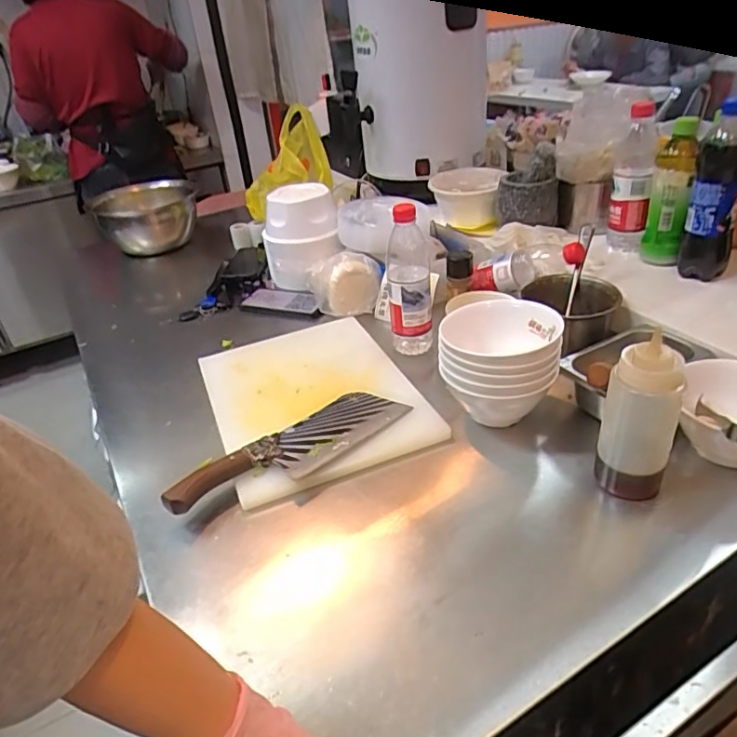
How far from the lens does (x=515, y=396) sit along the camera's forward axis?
64.8 centimetres

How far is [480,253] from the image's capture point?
104.9 centimetres

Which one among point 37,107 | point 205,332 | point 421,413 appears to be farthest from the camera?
point 37,107

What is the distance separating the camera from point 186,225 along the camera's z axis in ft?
4.68

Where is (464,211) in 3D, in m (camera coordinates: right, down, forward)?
(0.205, -0.333, 1.196)

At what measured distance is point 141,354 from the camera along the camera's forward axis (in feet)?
3.22

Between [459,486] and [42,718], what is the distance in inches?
43.34

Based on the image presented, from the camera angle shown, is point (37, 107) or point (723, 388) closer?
point (723, 388)

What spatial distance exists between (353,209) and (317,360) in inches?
14.70

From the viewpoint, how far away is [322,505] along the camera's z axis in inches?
24.93

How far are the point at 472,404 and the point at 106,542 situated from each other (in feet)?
1.53

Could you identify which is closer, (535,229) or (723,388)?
(723,388)

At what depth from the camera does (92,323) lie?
109.4 centimetres

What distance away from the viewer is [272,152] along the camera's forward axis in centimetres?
274.0

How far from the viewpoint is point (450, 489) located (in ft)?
2.08

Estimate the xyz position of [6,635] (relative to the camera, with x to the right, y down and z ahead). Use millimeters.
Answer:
(-160, 118, 250)

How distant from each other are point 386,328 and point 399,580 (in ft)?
1.77

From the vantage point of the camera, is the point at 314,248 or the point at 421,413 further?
the point at 314,248

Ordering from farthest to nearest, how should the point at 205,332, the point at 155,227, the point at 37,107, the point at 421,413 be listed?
the point at 37,107 > the point at 155,227 > the point at 205,332 > the point at 421,413

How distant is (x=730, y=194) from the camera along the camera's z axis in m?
0.81

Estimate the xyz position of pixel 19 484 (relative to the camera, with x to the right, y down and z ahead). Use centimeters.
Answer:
(-16.0, 5.3, 25.7)

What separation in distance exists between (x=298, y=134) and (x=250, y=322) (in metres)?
0.57

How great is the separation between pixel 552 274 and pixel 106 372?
0.75m
